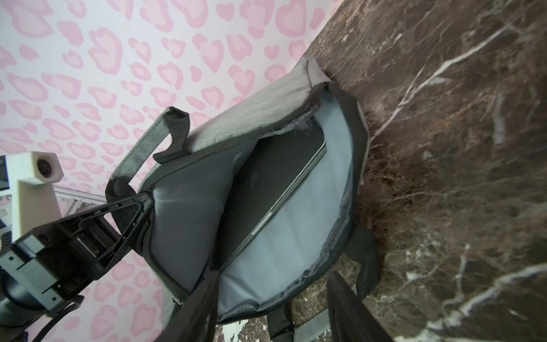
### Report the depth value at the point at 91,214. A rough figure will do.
20 centimetres

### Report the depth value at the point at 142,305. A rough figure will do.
72 centimetres

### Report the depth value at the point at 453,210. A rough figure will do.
16 centimetres

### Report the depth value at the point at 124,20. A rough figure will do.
41 centimetres

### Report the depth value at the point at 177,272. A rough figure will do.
27 centimetres

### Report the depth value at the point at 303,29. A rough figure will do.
44 centimetres

